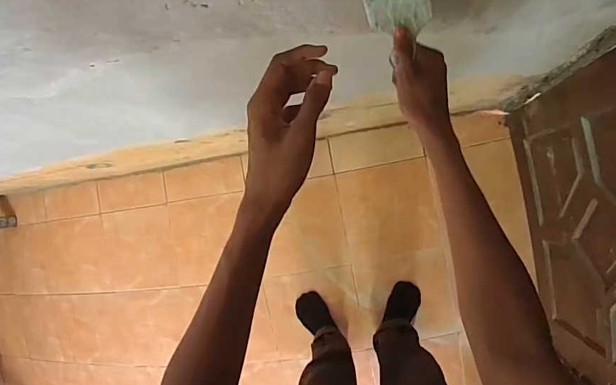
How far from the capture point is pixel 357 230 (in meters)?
1.42

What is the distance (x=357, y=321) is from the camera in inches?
54.65

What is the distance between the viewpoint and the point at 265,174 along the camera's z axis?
0.37 m

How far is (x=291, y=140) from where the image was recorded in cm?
36.7

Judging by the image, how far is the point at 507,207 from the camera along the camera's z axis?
130.9 cm

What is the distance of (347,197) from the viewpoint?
1434mm

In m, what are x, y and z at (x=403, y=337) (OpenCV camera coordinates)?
(0.281, 0.447, 1.264)

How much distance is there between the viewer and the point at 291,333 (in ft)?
4.67

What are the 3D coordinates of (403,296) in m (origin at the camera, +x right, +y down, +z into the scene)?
(0.305, 0.343, 1.389)

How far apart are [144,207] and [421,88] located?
129.3cm

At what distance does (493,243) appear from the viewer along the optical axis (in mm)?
407

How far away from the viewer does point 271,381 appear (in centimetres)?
145.0

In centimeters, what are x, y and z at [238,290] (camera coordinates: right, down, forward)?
(-6.1, 8.7, 37.9)
